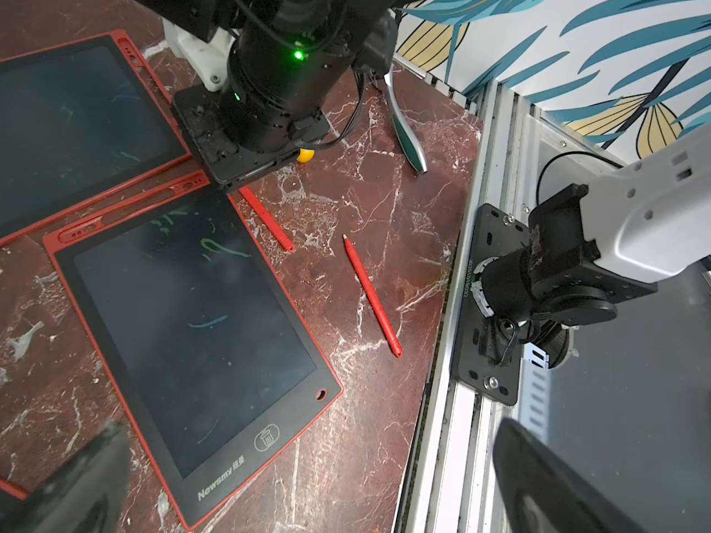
the red stylus seen at x=350, y=247 distance (gripper tips) = 274 mm
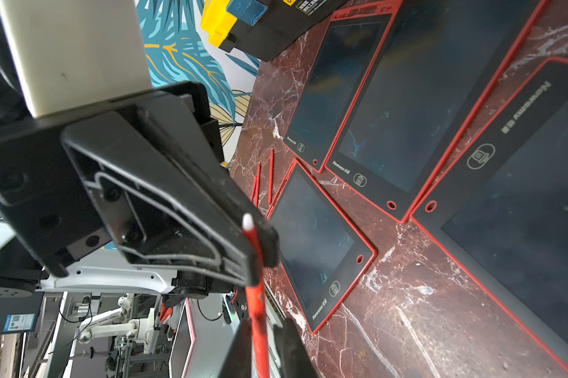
the tablet seen at x=515, y=211 distance (gripper tips) = 199 mm
